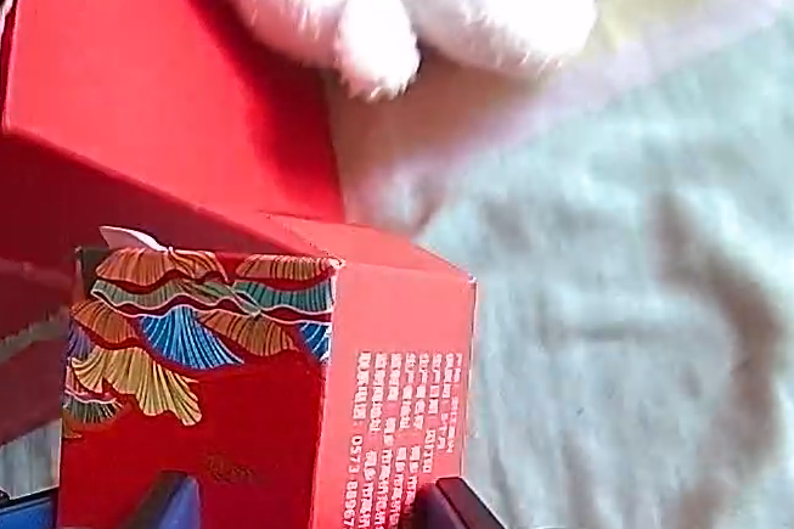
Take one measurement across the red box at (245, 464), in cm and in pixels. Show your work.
Actual size ~ 5.7 cm
Endpoints: (62, 449), (431, 480)
Size in the image = sqrt((431 - 62)**2 + (480 - 449)**2) = 370 px
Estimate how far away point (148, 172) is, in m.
0.233
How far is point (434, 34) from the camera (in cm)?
24.2
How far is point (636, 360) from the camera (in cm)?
21.8
